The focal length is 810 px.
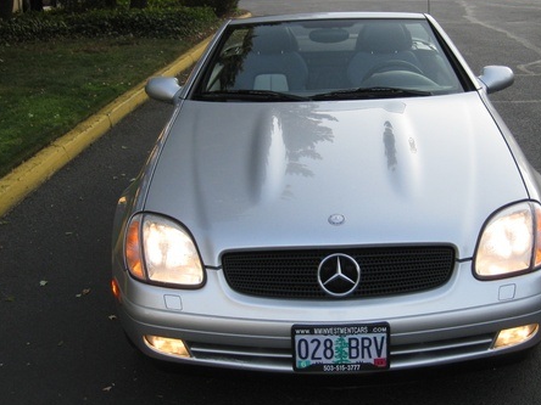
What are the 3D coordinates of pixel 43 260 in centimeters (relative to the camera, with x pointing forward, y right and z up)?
(508, -139, -36)

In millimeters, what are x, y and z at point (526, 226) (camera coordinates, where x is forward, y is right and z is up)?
(3177, 1014, -97)

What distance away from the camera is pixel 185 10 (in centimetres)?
1756

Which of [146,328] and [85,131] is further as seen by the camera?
[85,131]

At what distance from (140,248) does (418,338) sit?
3.76 ft

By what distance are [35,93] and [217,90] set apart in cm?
569

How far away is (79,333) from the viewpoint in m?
4.06

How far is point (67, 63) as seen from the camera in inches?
473

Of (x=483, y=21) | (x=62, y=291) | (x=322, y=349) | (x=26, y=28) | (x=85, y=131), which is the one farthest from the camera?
(x=483, y=21)

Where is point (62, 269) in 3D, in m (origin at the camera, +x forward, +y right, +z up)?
(4.91, -1.23, -0.40)

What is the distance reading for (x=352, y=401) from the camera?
3361 millimetres

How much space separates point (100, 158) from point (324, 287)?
192 inches

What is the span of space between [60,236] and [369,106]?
2393 millimetres

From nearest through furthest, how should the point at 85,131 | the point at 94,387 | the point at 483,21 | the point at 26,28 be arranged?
the point at 94,387 < the point at 85,131 < the point at 26,28 < the point at 483,21

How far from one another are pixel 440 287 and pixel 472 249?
189mm

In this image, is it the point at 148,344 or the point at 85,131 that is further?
the point at 85,131

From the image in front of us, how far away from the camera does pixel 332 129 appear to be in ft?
12.9

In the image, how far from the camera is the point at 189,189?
3444mm

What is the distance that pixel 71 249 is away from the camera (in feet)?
17.1

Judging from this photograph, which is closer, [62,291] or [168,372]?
[168,372]

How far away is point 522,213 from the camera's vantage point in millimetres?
3206

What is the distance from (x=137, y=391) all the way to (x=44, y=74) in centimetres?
826

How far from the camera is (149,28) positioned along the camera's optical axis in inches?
631
